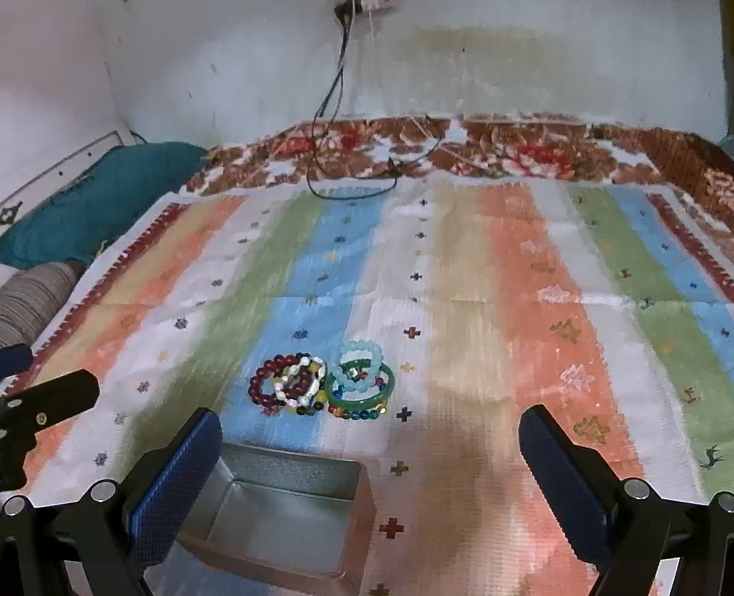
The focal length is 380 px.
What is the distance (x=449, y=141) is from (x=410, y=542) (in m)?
0.883

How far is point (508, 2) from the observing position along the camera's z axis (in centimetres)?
70.2

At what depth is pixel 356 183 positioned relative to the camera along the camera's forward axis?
823 mm

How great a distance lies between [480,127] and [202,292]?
77.9 centimetres

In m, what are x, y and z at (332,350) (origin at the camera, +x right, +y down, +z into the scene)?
(-0.040, 0.060, 0.431)

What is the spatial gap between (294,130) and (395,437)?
982 mm

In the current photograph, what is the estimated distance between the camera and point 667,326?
1.231 ft

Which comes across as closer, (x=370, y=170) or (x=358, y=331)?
(x=358, y=331)

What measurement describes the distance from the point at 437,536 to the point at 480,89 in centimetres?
102.4

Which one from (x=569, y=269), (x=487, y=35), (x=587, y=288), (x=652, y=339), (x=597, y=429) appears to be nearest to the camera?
(x=597, y=429)

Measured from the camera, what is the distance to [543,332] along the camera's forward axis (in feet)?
1.323

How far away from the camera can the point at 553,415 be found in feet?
1.052

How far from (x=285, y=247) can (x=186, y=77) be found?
0.862 m

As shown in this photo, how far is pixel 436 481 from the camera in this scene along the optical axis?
0.287 m

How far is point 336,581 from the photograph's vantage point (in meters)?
0.179

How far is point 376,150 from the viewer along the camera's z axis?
3.048 ft

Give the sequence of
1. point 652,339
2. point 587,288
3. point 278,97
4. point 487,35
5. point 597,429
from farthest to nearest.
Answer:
1. point 278,97
2. point 487,35
3. point 587,288
4. point 652,339
5. point 597,429

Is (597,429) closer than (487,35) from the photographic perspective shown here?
Yes

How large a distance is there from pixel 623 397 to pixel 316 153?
0.920 meters

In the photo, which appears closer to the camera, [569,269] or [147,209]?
[569,269]

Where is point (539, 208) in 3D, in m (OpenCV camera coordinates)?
(0.324, -0.171, 0.645)

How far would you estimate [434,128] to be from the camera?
91.0 centimetres

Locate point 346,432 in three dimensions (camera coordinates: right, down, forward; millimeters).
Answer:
(-20, 129, 343)
